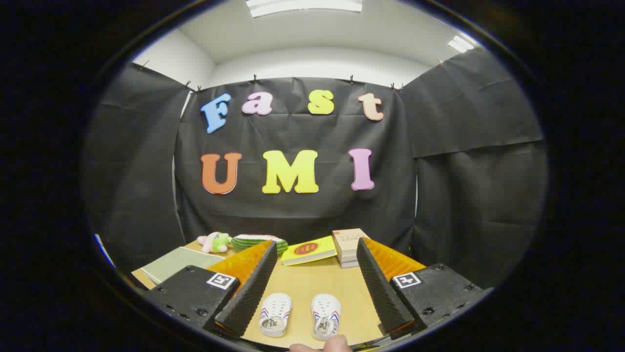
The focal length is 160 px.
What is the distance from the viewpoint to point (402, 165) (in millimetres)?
969

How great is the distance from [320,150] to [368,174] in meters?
0.35

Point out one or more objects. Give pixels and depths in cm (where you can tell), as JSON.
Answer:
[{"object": "pale wooden counter", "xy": [313, 283], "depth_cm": 49.3}, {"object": "flat grey-green folder", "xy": [177, 263]}, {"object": "red emblem", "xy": [308, 250], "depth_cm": 68.9}]

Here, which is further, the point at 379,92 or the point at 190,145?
the point at 379,92

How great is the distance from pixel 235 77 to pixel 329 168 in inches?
49.78

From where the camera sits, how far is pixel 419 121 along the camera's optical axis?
0.87 m

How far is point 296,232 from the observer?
3.042 ft

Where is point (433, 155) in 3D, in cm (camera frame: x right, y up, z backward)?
(74.9, 16.9, -79.0)

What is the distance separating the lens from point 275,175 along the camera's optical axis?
0.95 meters

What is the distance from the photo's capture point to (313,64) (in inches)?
39.94

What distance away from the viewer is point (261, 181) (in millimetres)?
939

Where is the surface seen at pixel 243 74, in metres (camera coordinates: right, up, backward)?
(-0.649, 1.056, -0.974)

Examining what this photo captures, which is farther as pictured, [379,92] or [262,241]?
[379,92]

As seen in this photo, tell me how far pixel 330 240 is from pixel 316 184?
39.8cm

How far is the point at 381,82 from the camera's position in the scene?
1.02 m

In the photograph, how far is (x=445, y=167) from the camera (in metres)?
0.72

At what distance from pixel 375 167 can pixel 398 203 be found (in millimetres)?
324
